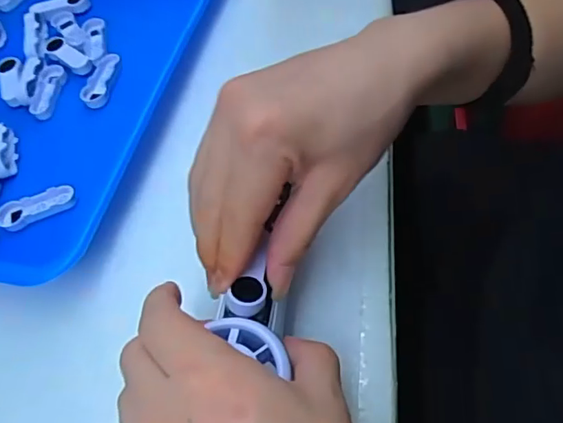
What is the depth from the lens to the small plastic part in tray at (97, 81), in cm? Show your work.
Opposite edges: (115, 53), (88, 108)
Actual size parallel to the image plane: about 5.0 cm
Size in the image = sqrt((115 - 88)^2 + (108 - 53)^2) = 61 px
Focal length: about 500 px
Depth = focal length * actual size / size in the image = 500 * 5.0 / 61 = 41.0 cm
